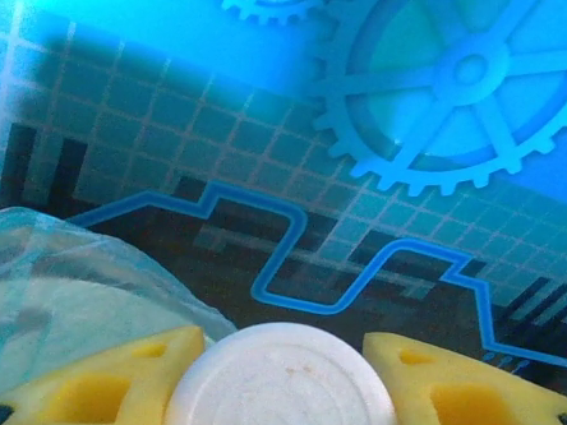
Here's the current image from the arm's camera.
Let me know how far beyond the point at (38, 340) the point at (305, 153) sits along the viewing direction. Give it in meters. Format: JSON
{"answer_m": 0.134}
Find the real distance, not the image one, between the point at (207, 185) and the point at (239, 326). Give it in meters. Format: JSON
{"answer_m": 0.231}
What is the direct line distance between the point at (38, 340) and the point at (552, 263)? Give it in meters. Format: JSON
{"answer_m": 0.584}
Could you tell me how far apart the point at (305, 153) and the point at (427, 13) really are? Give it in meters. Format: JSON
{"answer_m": 0.162}
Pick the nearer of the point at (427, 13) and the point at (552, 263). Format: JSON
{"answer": "point at (427, 13)"}
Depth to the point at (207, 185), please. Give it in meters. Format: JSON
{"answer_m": 0.480}
